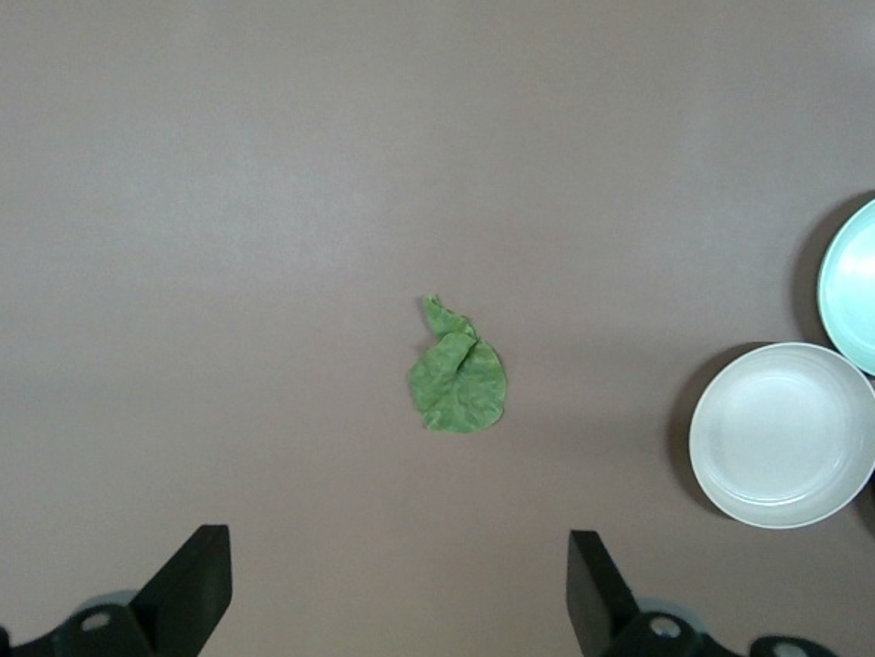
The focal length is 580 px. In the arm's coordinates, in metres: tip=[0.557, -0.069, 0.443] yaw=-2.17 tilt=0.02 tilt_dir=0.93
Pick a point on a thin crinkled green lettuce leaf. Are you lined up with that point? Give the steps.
Thin crinkled green lettuce leaf: at (455, 381)
Spot straight below the gripper: (435, 365)
Error right in the image ~ 0.020 m
Error up in the image ~ -0.018 m
Image right, in the arm's axes = (cos(yaw), sin(yaw)) = (cos(-2.17), sin(-2.17)) = (-0.564, -0.826)
Image up, in the arm's axes = (-sin(yaw), cos(yaw)) = (0.826, -0.564)
Move = error right * image right + error up * image up = 0.020 * (-0.564, -0.826) + (-0.018) * (0.826, -0.564) = (-0.026, -0.006) m
Goal = tip + move = (0.557, -0.069) + (-0.026, -0.006) = (0.531, -0.075) m
Length of the move = sqrt((-0.026)**2 + (-0.006)**2) = 0.027 m
Lined up (within 0.02 m)? 0.027 >= 0.02, so no
